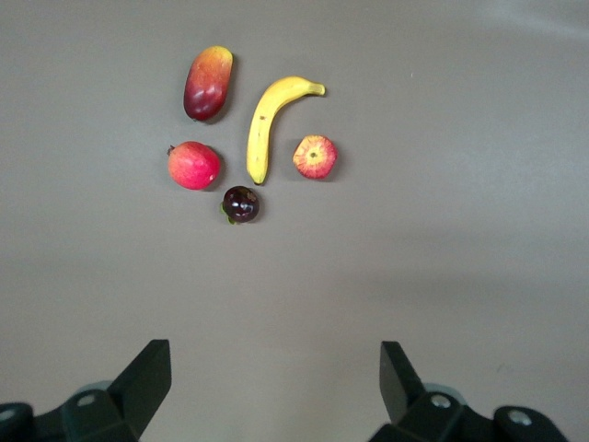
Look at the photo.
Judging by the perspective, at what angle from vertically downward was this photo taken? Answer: 7 degrees
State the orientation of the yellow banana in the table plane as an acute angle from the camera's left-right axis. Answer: 55 degrees
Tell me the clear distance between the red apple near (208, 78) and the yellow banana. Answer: 0.05 m
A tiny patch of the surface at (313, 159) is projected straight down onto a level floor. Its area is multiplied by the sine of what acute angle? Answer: 86 degrees
